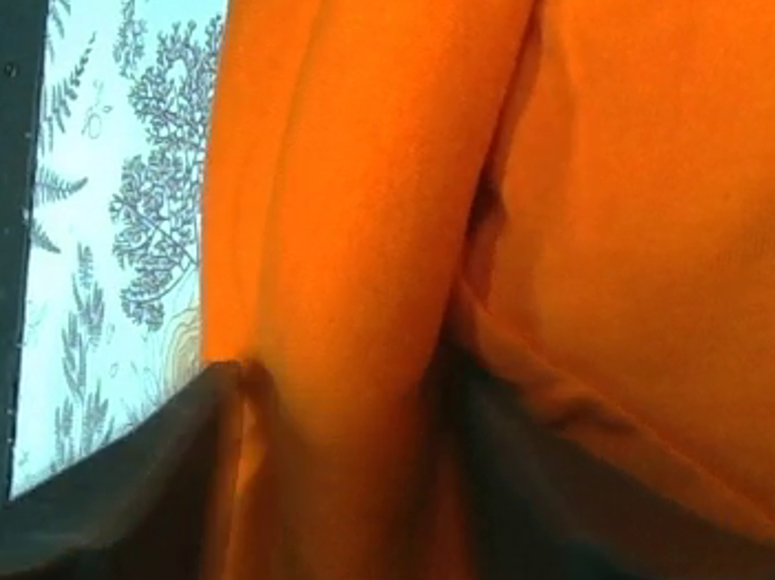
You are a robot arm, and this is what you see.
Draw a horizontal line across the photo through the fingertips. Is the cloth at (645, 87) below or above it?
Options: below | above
above
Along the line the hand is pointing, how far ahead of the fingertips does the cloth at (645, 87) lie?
1.4 centimeters
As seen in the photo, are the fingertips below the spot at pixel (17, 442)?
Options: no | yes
no
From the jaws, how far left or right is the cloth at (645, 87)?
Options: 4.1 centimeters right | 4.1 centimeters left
4.1 centimeters right
